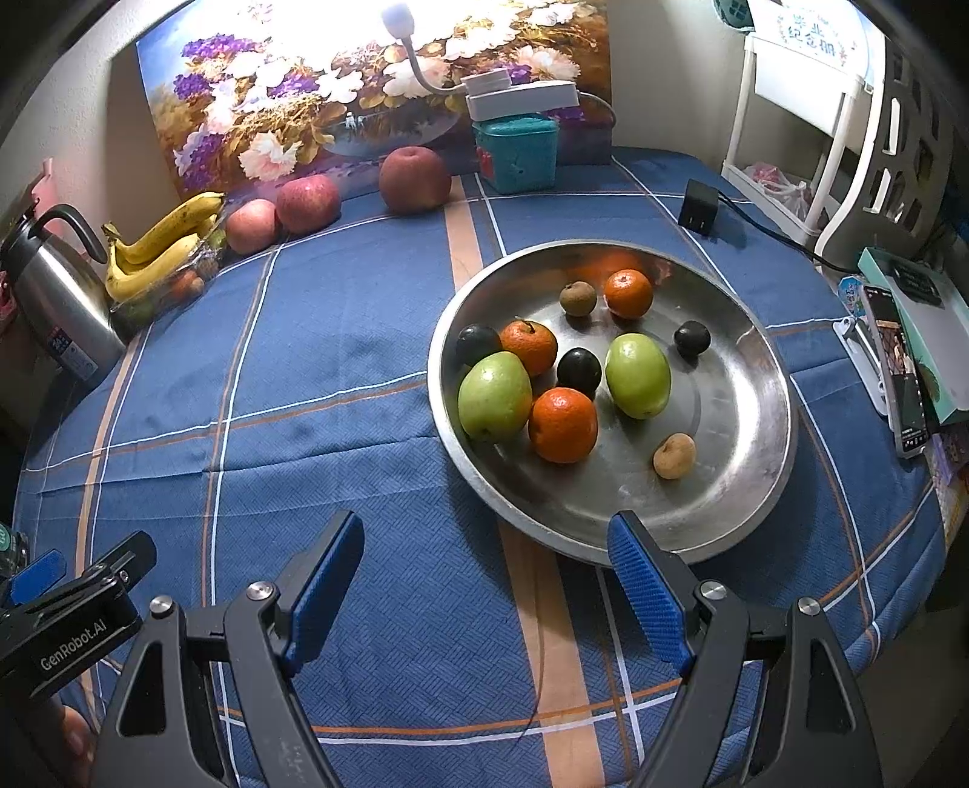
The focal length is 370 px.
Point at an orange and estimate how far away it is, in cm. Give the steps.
Location: (563, 422)
Endpoints: (557, 463), (569, 388)
Apparent size = sqrt((569 - 557)^2 + (463 - 388)^2) = 76 px
Actual size ≈ 3.9 cm
Depth = focal length * actual size / apparent size = 370 * 3.9 / 76 = 19.0 cm
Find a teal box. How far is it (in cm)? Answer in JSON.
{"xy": [516, 146], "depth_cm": 30.9}
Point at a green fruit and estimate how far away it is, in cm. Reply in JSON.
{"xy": [637, 368], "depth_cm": 19.3}
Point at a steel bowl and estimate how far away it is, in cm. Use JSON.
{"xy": [731, 397], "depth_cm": 21.5}
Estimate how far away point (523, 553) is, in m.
0.184
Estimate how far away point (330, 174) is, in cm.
36.7
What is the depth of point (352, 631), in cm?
16.7
